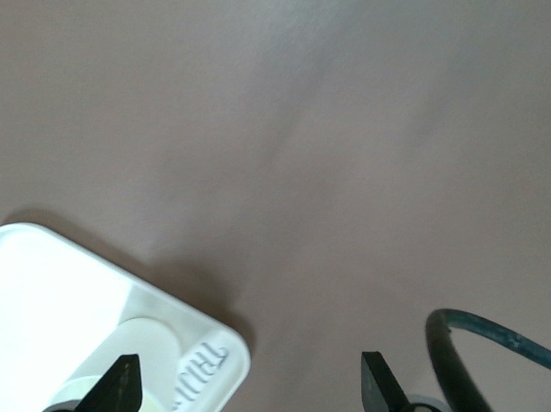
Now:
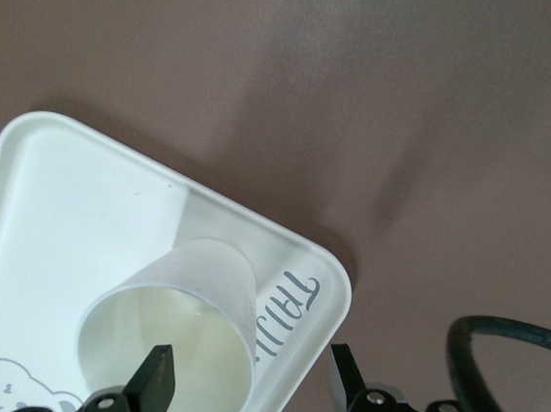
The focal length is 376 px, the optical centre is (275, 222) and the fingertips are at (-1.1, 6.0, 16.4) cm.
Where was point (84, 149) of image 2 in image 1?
[53, 250]
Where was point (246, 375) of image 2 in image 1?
out of view
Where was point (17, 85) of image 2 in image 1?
[2, 200]
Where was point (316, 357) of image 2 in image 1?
[222, 405]
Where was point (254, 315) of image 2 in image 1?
[175, 374]
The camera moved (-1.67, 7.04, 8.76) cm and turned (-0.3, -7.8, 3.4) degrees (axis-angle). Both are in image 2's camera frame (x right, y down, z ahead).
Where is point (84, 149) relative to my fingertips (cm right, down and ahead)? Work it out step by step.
In image 1: (53, 250)
Lens distortion: small
Without the rotation = (53, 250) rotated by (0.3, 7.8, -3.4) degrees = (119, 257)
Disparity in y = 257 - 149 = 108 px
Pixels from centre = 257 - 222 = 35 px
Depth = (focal length · move down - pixels from centre · move ahead) / disparity = (376 · 7.04 - 35 · 8.76) / 108 = (2647.04 - 306.6) / 108 = 2340.44 / 108 = 21.7 cm
Right of the camera = (x - centre x) · depth / focal length = (84 - 275) · 21.7 / 376 = -11.0 cm
Down from the camera = (y - centre y) · depth / focal length = (149 - 222) · 21.7 / 376 = -4.2 cm
Offset = (right, down, depth) - fingertips = (-11.0, -4.2, 21.7) - (-1.1, 6.0, 16.4) = (-9.9, -10.2, 5.3) cm
If I closed now, would that point be between the fingertips? no
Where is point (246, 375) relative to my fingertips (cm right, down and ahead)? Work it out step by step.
In image 1: out of view, so can't triangulate
Estimated depth ≈ 17.3 cm
Right of the camera = (x - centre x) · depth / focal length = (246 - 275) · 17.3 / 376 = -1.3 cm
Down from the camera = (y - centre y) · depth / focal length = (375 - 222) · 17.3 / 376 = 7.0 cm
Offset = (right, down, depth) - fingertips = (-1.3, 7.0, 17.3) - (-1.1, 6.0, 16.4) = (-0.2, 1.0, 0.9) cm
If I closed now, would that point be between the fingertips? maybe
